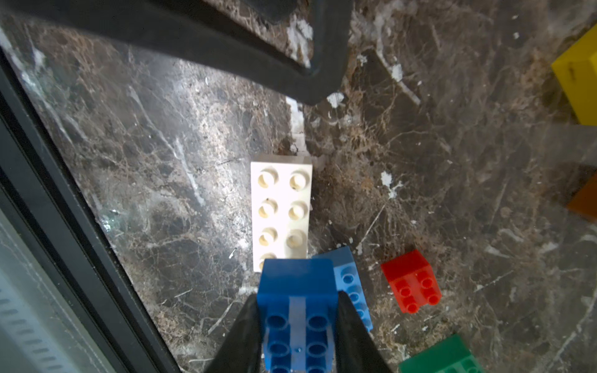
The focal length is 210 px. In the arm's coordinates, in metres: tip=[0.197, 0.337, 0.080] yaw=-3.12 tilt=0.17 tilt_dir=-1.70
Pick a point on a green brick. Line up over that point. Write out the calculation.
Green brick: pixel (446, 358)
Going straight down, the gripper lands at: (299, 305)
Error right in the picture: about 0.136 m
Error up in the picture: about -0.116 m
Picture right, in the arm's axes = (cos(yaw), sin(yaw)) = (cos(-3.12), sin(-3.12)) = (-1.000, -0.022)
Picture up, in the arm's axes = (-sin(yaw), cos(yaw)) = (0.022, -1.000)
Move = error right * picture right + error up * picture up = 0.136 * (-1.000, -0.022) + (-0.116) * (0.022, -1.000) = (-0.139, 0.113) m
Goal = tip + move = (0.197, 0.337) + (-0.139, 0.113) = (0.058, 0.450) m
Distance to move = sqrt((-0.139)^2 + 0.113^2) = 0.179 m
Lined up before the move (within 0.02 m)? 0.179 >= 0.02, so no
